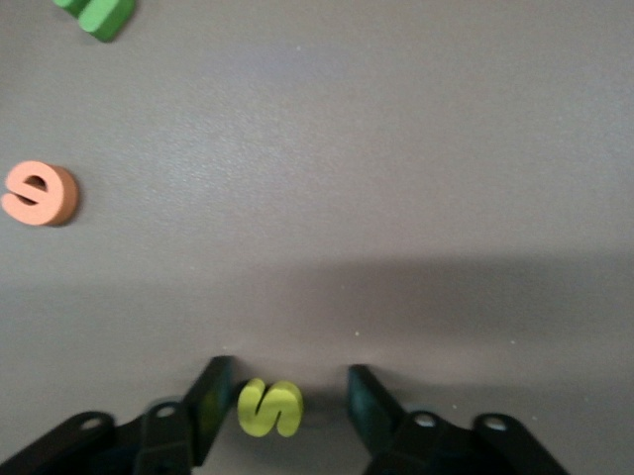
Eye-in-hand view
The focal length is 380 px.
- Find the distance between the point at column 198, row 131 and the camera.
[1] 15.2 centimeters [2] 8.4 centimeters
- 1
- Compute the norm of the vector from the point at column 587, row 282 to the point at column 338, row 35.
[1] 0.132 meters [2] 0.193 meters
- 1
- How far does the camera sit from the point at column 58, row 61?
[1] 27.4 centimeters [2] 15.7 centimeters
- 2
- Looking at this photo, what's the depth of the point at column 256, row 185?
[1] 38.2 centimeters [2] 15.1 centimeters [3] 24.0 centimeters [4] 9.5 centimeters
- 2
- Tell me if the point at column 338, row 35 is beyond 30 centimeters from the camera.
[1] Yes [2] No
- 2
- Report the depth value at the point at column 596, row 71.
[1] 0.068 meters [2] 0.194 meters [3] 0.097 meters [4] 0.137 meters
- 4
